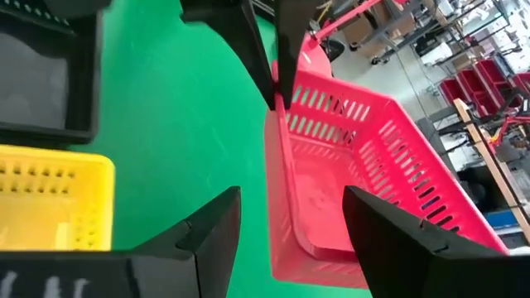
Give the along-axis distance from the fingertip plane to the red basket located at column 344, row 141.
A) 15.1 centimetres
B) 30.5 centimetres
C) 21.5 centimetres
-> A) 15.1 centimetres
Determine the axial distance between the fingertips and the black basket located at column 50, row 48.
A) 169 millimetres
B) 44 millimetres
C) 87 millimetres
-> A) 169 millimetres
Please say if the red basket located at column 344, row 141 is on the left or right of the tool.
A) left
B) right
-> B) right
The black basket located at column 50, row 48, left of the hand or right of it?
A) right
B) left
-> B) left
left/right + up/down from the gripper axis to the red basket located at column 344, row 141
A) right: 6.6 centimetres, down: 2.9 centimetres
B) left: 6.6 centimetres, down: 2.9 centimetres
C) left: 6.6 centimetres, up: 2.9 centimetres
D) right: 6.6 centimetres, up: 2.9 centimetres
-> A) right: 6.6 centimetres, down: 2.9 centimetres
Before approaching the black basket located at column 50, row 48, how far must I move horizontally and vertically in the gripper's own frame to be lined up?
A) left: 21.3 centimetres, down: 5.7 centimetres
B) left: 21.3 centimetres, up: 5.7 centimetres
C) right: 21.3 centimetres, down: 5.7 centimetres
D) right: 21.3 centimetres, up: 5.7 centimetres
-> B) left: 21.3 centimetres, up: 5.7 centimetres
